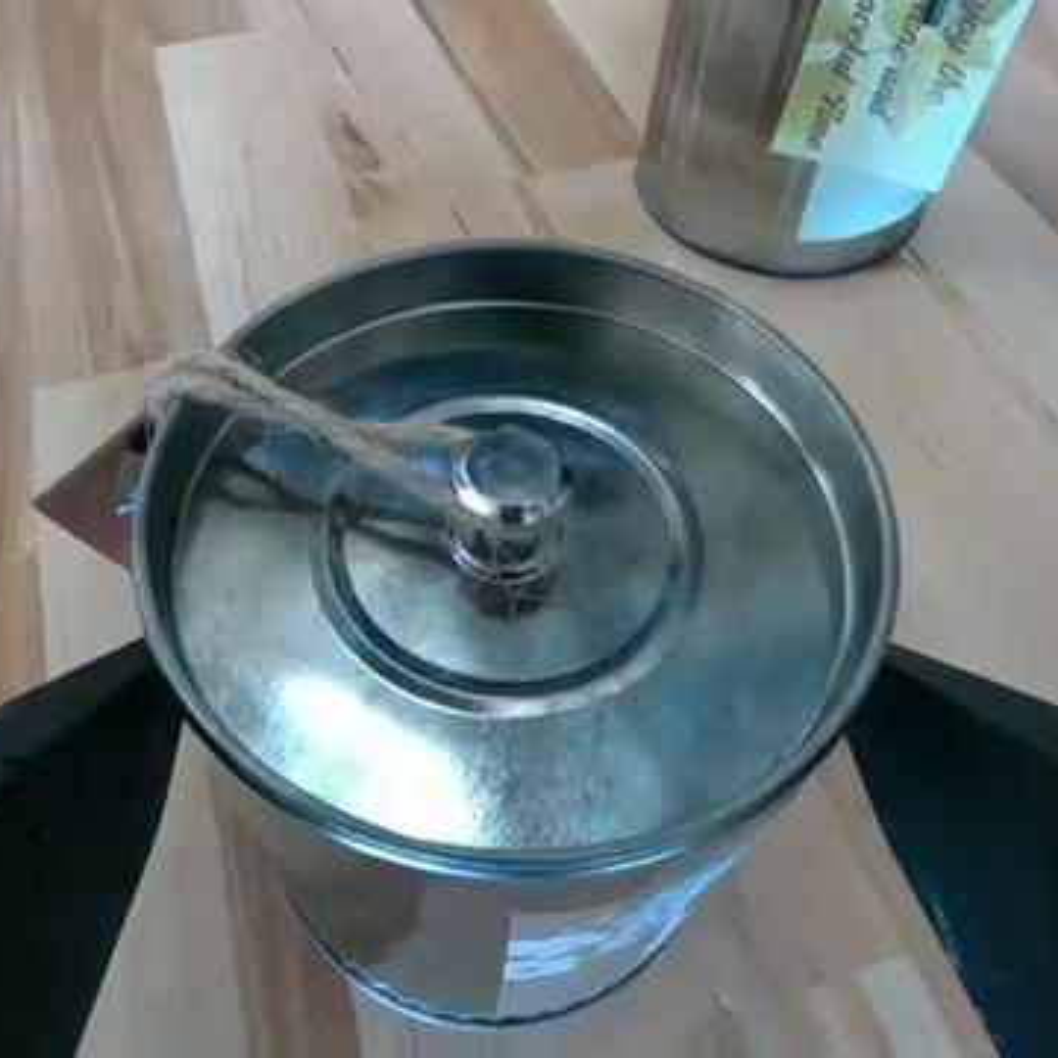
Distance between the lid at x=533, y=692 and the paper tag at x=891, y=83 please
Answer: around 165 millimeters
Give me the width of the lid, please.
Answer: around 80 millimeters
